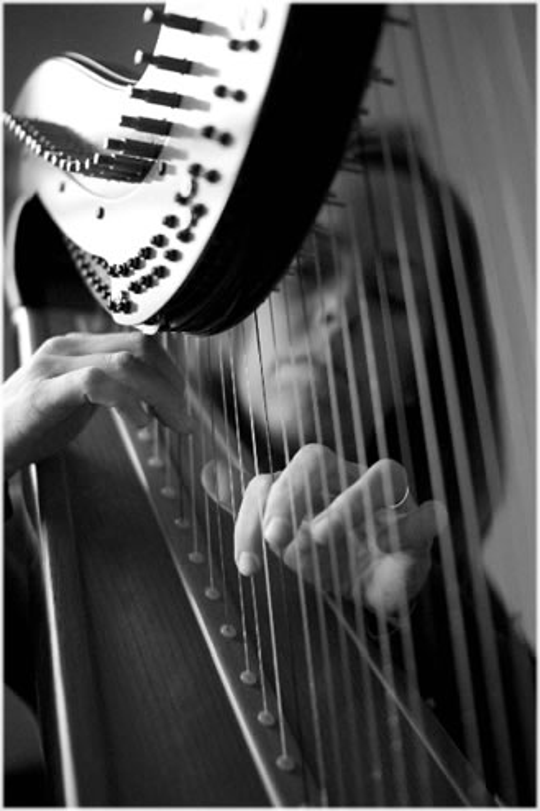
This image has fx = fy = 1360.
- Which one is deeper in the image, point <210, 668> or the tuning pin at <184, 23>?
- point <210, 668>
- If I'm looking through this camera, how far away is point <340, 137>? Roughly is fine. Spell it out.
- eight hundred twenty-eight millimetres
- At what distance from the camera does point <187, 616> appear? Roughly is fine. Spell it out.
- one thousand one hundred thirty-two millimetres
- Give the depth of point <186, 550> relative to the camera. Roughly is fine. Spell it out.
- one thousand two hundred twenty-six millimetres
